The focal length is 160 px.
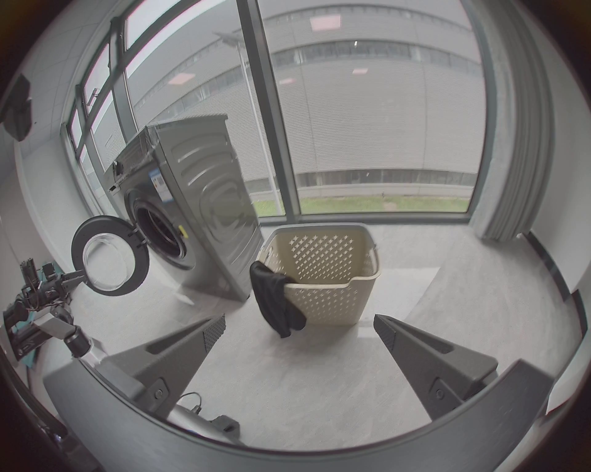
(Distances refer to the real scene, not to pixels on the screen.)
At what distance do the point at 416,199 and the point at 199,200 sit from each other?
1.32 metres

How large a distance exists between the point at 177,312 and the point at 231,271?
540mm

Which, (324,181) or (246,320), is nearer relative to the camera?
(246,320)

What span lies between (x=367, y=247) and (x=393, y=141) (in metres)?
0.75

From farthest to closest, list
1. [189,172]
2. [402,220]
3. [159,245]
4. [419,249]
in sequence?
1. [402,220]
2. [419,249]
3. [159,245]
4. [189,172]

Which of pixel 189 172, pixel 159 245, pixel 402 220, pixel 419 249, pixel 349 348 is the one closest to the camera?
pixel 189 172

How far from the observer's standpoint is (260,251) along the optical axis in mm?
539

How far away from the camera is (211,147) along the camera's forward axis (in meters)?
0.53

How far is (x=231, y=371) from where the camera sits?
50.5 centimetres

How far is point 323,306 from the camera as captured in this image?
1.607 ft

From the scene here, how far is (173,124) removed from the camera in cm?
35.2

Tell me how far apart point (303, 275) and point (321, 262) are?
0.15 metres

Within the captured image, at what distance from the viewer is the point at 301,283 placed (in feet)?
2.71

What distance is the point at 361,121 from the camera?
0.78 meters

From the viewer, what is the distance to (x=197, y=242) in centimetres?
51.4

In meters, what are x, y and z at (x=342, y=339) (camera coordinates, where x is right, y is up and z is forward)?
(0.182, -0.416, 0.556)

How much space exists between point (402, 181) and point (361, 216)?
385 millimetres

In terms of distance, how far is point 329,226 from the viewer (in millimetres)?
591

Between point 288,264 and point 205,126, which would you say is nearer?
point 205,126

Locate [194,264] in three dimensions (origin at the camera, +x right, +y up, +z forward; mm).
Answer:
(-451, -130, 632)

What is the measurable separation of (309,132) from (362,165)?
39.7 cm

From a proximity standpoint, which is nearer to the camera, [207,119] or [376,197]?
[207,119]

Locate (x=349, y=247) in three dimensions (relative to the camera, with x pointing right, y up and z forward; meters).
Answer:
(0.212, -0.049, 0.619)
